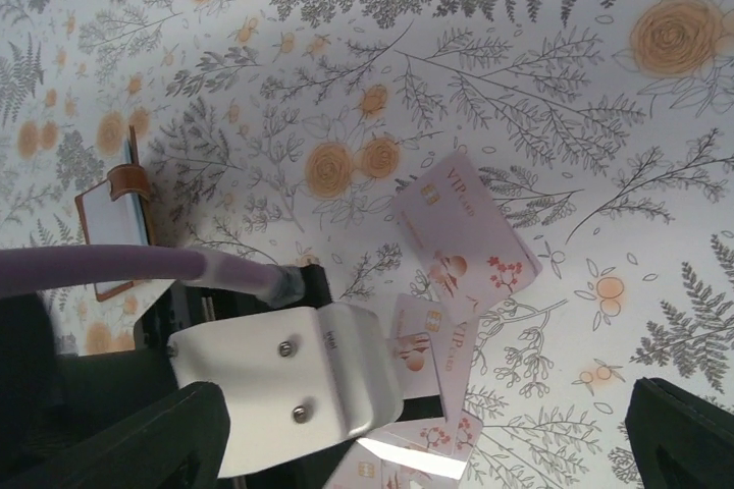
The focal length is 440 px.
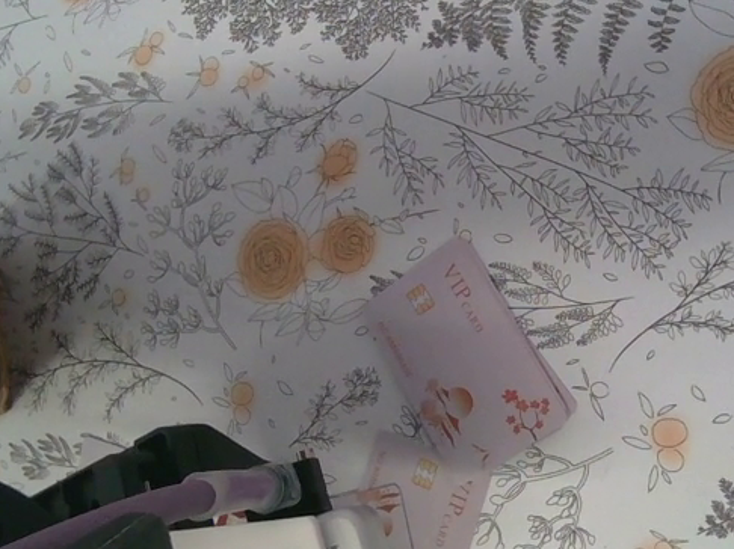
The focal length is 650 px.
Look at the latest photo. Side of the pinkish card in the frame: right.
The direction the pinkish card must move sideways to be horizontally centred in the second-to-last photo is left.
